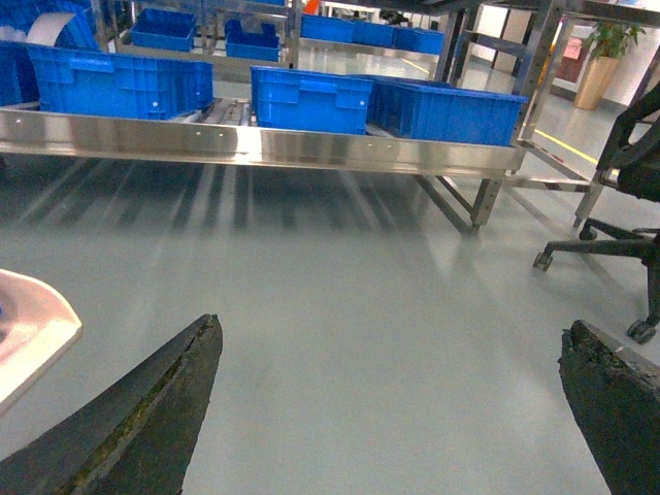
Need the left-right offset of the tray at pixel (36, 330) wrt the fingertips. left: 18.1 cm
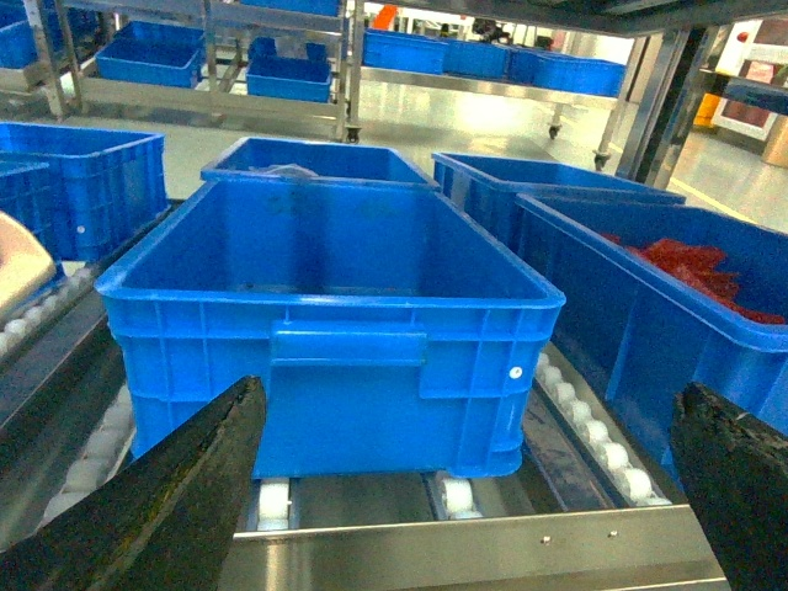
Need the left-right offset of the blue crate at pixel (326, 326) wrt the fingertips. left: 6.2 cm
